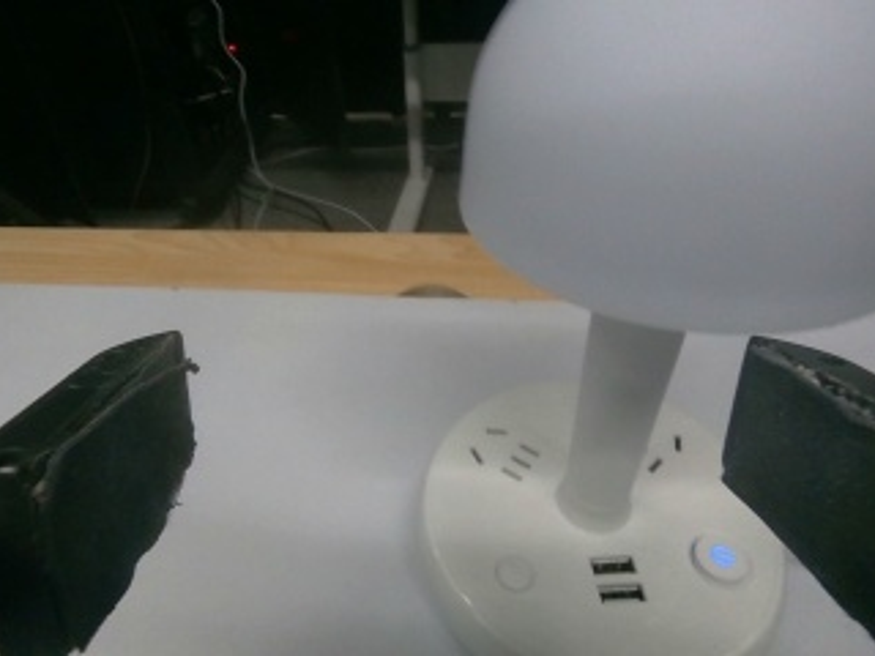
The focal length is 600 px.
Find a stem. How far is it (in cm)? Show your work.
Position in the image: (619, 411)
Endpoints: (578, 419), (650, 434)
Span in the image = sqrt((650 - 578)^2 + (434 - 419)^2) = 74 px
Real span: about 2.0 cm
Distance from the camera = focal length * real span / span in the image = 600 * 2.0 / 74 = 16.2 cm
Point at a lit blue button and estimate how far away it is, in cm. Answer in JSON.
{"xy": [717, 556], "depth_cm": 18.4}
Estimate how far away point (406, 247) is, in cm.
41.9
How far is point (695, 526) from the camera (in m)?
0.192
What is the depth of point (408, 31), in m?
1.626
